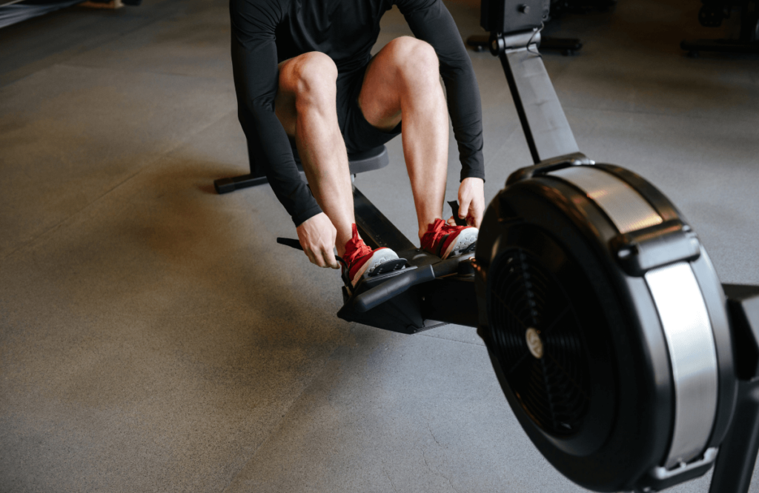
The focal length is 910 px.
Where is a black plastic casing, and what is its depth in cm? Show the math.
Position in the image: (617, 334)
Edge pixels: (539, 175), (662, 486)
Span in the image = √((662 − 539)² + (486 − 175)²) = 334 px
Real span ≈ 50.6 cm
Depth = focal length × real span / span in the image = 910 × 50.6 / 334 = 137.9 cm
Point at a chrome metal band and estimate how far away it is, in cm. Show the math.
Position in the image: (671, 314)
Edge pixels: (600, 168), (705, 445)
Span in the image = √((705 − 600)² + (445 − 168)²) = 296 px
Real span ≈ 44.0 cm
Depth = focal length × real span / span in the image = 910 × 44.0 / 296 = 135.3 cm
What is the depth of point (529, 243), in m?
1.462
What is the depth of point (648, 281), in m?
1.330
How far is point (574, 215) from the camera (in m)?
1.375
